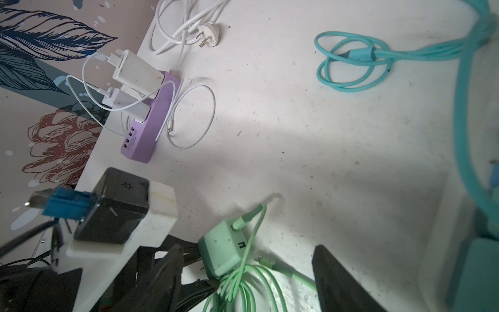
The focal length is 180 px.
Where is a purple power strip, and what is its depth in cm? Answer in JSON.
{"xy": [151, 121], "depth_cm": 30.5}
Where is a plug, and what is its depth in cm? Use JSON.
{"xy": [224, 251], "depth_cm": 17.2}
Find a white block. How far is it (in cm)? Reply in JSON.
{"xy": [139, 73], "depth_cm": 27.6}
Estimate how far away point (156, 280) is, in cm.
6.8
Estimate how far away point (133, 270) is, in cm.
14.1
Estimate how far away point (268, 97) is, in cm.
22.5
